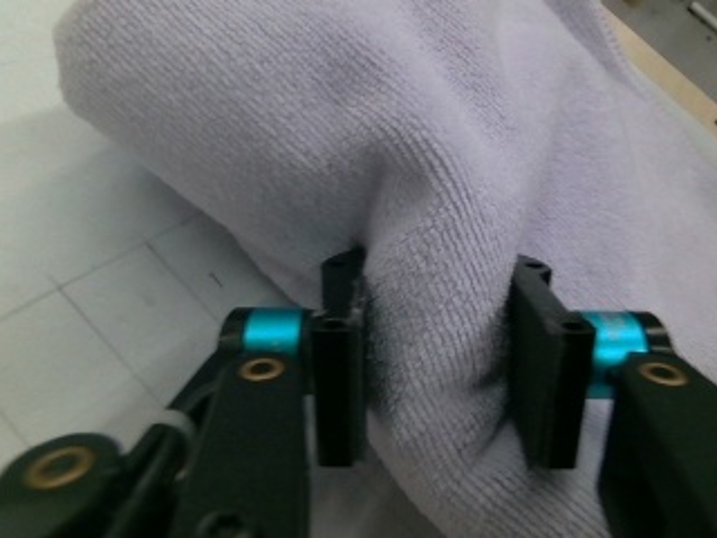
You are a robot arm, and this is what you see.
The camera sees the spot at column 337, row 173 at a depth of 3.3 in.
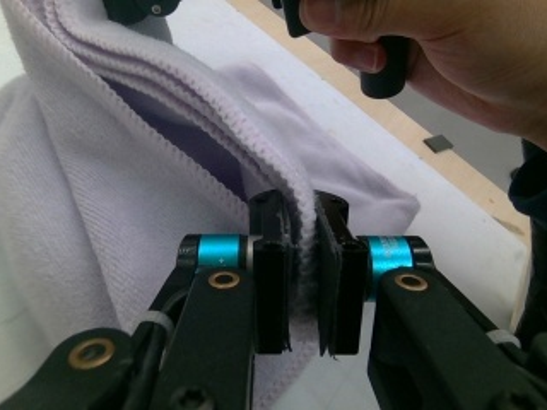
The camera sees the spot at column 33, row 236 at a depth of 5.6 in.
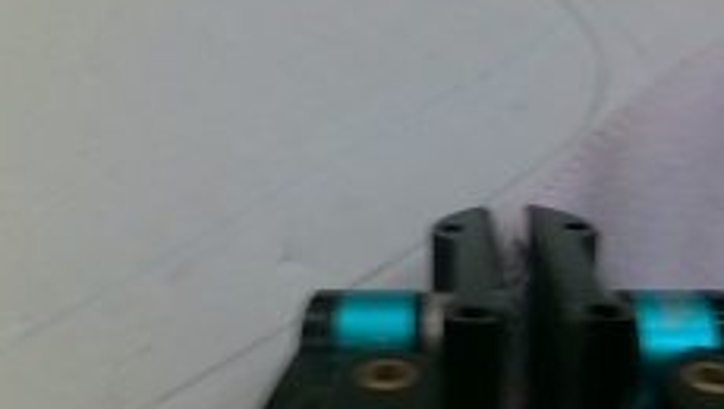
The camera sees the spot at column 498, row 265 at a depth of 3.4 in.
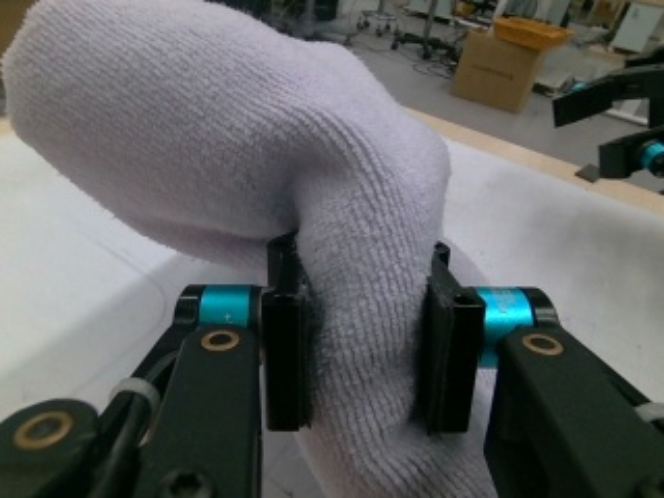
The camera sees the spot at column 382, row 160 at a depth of 3.3 in.
